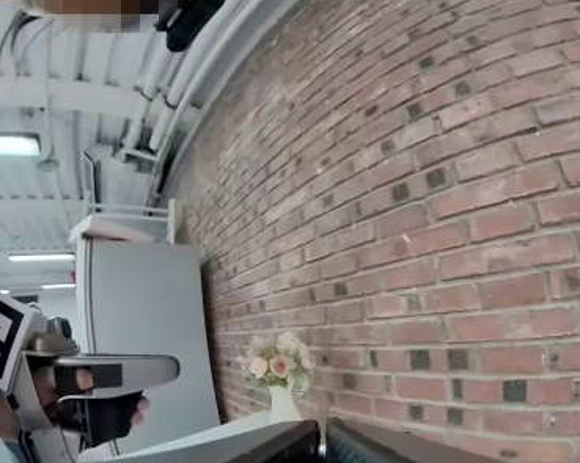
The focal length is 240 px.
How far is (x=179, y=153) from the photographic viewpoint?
2.28 m

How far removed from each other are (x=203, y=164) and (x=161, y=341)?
1.14 metres

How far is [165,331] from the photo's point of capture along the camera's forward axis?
98.4 centimetres

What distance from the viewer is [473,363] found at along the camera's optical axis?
30.7 centimetres

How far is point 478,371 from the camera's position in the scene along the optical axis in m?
0.29

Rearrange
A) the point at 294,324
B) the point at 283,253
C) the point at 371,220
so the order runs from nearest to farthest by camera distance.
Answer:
the point at 371,220 < the point at 294,324 < the point at 283,253

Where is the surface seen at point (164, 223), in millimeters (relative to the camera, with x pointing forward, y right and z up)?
(1837, -990, 97)

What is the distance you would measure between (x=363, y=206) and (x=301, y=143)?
0.36 metres

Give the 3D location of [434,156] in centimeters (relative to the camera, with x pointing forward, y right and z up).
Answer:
(45.5, 29.2, 17.3)

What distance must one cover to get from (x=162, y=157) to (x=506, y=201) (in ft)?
7.99

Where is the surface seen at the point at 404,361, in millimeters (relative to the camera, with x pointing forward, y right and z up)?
(411, 244, -267)

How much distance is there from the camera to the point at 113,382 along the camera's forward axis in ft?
0.48

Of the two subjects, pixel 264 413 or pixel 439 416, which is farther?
pixel 264 413

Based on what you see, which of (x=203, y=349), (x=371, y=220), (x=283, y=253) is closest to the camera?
(x=371, y=220)

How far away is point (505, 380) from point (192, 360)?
1.20 m

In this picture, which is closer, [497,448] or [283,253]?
[497,448]

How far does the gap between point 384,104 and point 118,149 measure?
2520mm

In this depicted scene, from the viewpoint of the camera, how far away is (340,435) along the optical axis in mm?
71

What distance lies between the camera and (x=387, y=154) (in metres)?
0.55

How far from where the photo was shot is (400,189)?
50.5 cm

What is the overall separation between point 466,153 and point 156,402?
1380 millimetres

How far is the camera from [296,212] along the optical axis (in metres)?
0.77

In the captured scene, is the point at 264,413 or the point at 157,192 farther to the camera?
the point at 157,192
